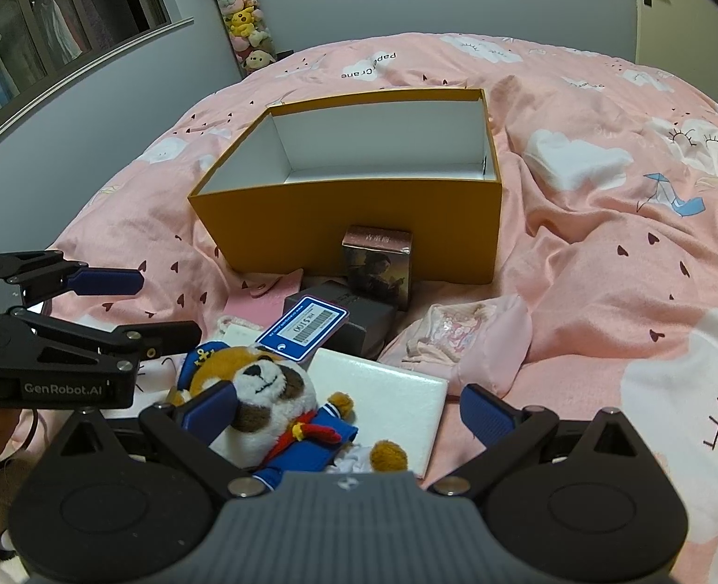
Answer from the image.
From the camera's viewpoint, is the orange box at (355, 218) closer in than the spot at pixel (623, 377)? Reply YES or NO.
NO

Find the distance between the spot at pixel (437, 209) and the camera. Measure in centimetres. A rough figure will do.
27 cm

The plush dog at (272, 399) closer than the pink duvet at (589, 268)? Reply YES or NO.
YES

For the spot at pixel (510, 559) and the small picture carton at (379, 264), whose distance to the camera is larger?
the small picture carton at (379, 264)

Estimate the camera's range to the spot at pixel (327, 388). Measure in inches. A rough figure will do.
8 in

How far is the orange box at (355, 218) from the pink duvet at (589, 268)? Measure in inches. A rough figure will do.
8 in

